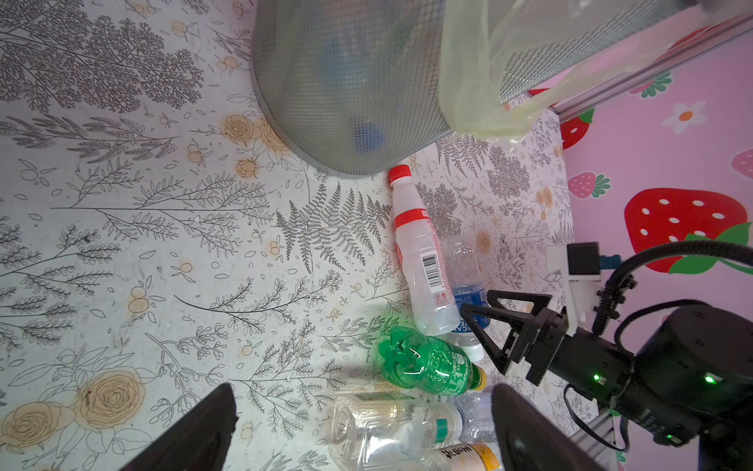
To avoid the blue label, the gripper should sidestep left.
Going from the blue label at (474, 298) to the green bottle at (424, 364) in camera left/right, up/down and forward/back terms: 8cm to the left, 6cm down and 5cm back.
